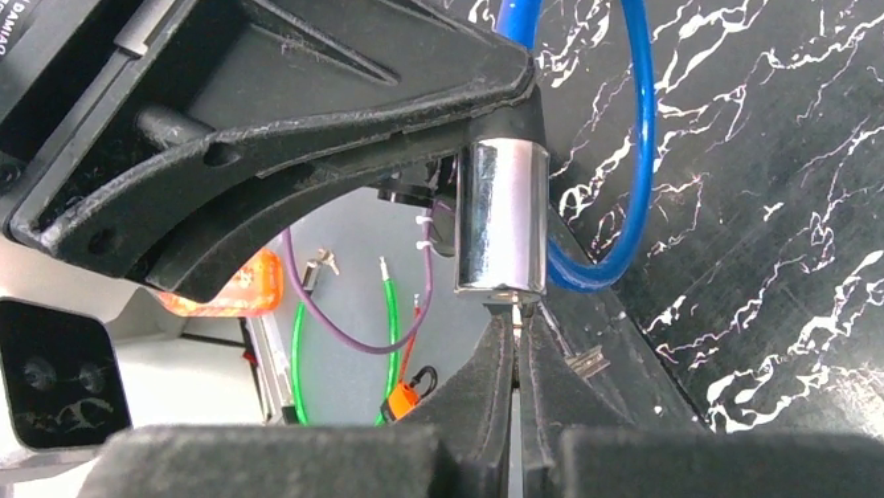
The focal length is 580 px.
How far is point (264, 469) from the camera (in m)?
0.032
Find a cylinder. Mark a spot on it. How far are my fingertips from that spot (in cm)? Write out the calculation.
Where the fingertips would meet: at (517, 326), depth ≈ 14.9 cm
Cylinder: at (502, 174), depth ≈ 14.7 cm
Ahead = object depth - fingertip depth = 14.7 - 14.9 = -0.2 cm
Right of the fingertips ≈ -0.4 cm
Down from the fingertips ≈ -3.9 cm
Straight-line distance = √(ahead² + right² + down²) = √((-0.2)² + (-0.4)² + (-3.9)²) = 3.9 cm
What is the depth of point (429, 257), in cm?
63.3
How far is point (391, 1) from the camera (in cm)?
15.4
